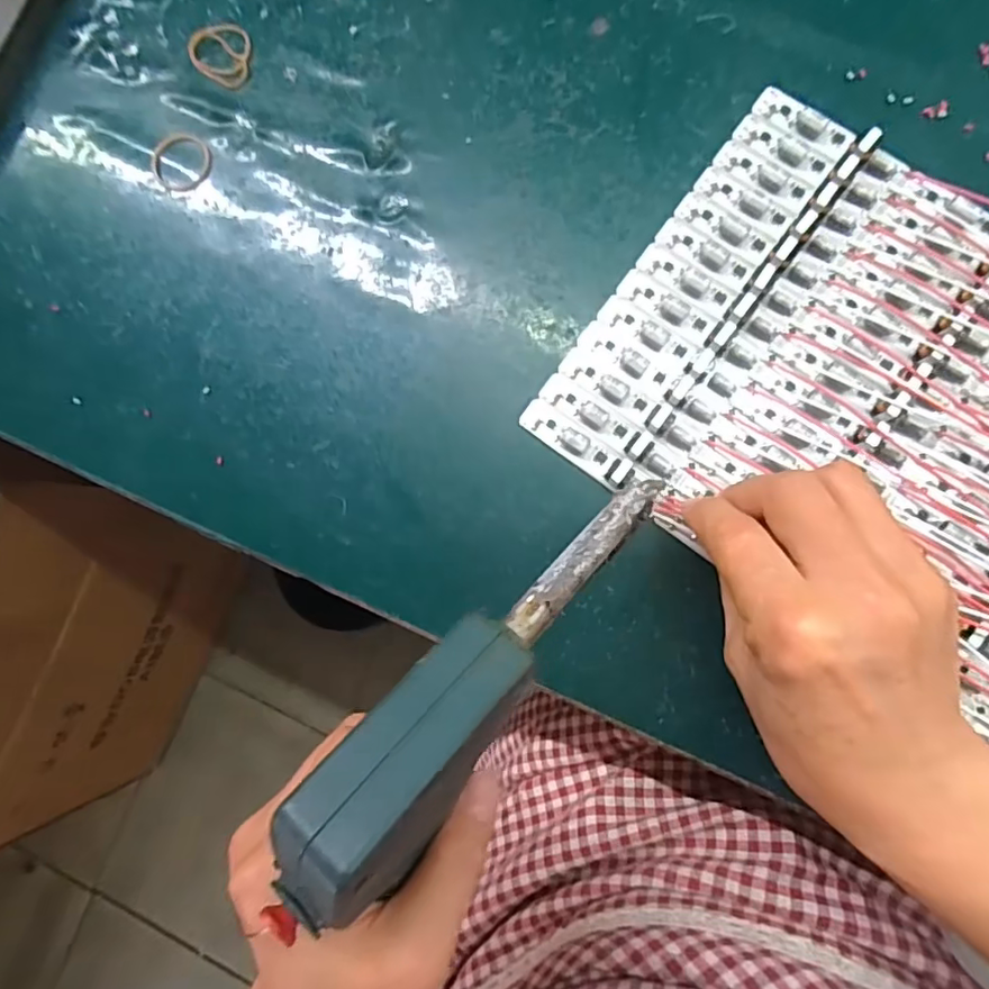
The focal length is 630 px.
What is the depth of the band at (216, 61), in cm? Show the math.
Opposite edges: (225, 23), (225, 88)
Physical size ≈ 3.4 cm
Apparent size = 88 - 23 = 65 px
Distance = focal length * physical size / apparent size = 630 * 3.4 / 65 = 33.0 cm
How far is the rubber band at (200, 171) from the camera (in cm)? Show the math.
Opposite edges: (151, 163), (213, 163)
Physical size ≈ 3.2 cm
Apparent size = 213 - 151 = 62 px
Distance = focal length * physical size / apparent size = 630 * 3.2 / 62 = 32.5 cm
